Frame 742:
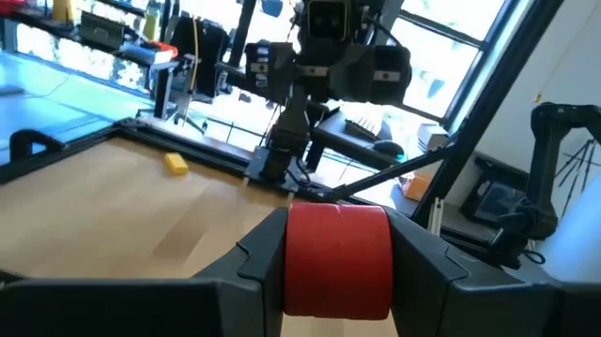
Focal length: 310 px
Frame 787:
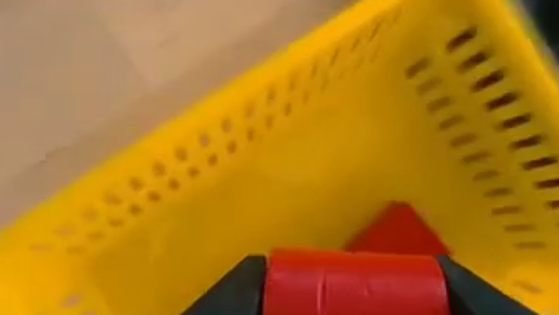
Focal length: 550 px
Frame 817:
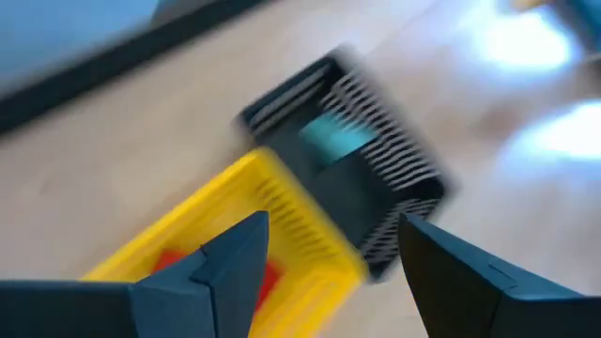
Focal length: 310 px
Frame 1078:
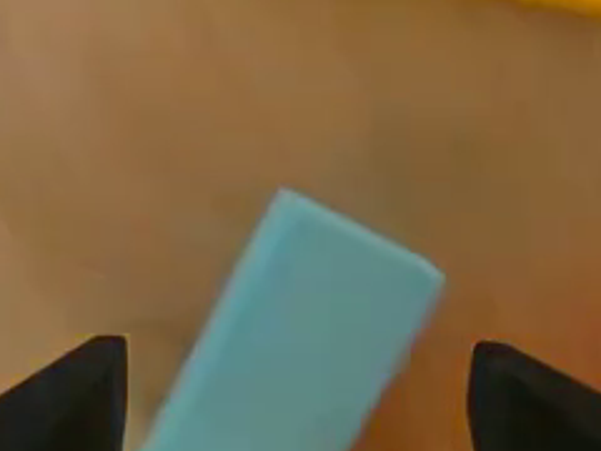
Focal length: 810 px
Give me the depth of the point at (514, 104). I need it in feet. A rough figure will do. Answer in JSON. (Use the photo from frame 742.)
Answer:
{"answer_ft": 9}
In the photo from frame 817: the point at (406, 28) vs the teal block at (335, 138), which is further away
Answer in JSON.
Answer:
{"answer": "point at (406, 28)"}
